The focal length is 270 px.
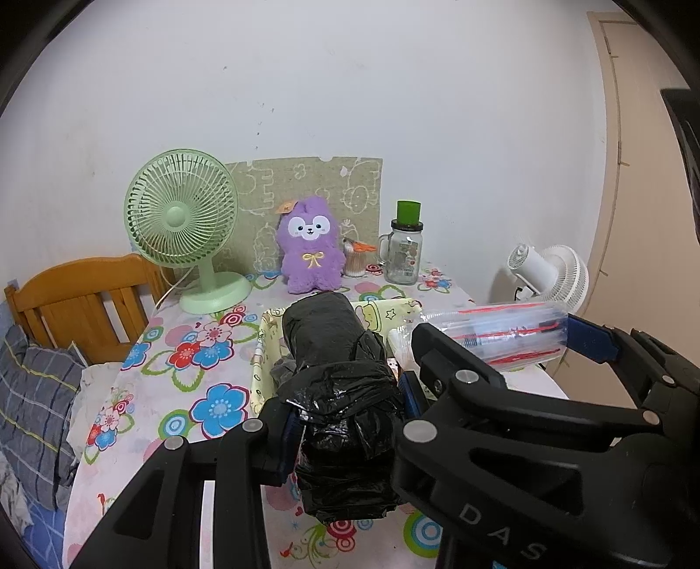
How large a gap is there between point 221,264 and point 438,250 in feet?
1.985

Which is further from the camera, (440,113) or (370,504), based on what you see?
(440,113)

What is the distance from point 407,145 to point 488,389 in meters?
0.682

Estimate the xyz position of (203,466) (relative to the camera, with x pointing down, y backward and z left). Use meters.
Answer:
(0.049, -0.062, 0.046)

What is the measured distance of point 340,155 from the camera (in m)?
0.571

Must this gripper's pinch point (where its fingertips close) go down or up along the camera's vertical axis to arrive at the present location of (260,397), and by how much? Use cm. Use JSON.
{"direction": "down", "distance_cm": 4.2}

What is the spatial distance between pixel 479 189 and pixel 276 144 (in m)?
0.572

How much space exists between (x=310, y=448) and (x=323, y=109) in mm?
659

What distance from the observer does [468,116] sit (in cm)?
56.3

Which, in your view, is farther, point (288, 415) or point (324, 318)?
point (324, 318)

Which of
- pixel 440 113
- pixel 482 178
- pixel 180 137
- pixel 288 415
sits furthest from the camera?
pixel 482 178

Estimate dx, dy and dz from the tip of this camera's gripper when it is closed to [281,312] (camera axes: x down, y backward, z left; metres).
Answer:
(-0.027, -0.188, 0.086)

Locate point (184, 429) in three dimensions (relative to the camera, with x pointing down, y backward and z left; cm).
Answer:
(15.2, -26.0, 20.7)

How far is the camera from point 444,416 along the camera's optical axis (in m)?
0.063

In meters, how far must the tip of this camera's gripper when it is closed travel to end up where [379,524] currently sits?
0.177

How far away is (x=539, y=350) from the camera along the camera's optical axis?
0.118 m

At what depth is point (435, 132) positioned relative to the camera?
1.895ft

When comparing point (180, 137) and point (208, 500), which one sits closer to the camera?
point (208, 500)

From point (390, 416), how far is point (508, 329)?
2.94 inches

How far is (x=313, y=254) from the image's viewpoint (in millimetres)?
547

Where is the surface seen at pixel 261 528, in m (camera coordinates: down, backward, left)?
(0.052, -0.044, 0.021)

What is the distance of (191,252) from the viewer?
401 mm

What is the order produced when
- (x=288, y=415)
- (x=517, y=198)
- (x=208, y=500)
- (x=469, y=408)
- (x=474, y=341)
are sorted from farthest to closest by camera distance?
1. (x=517, y=198)
2. (x=208, y=500)
3. (x=474, y=341)
4. (x=288, y=415)
5. (x=469, y=408)

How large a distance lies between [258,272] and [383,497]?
2.135ft

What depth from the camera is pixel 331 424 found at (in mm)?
86

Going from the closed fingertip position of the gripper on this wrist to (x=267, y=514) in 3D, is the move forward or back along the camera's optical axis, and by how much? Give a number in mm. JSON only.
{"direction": "forward", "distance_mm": 59}

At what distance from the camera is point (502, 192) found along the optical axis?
0.700 meters
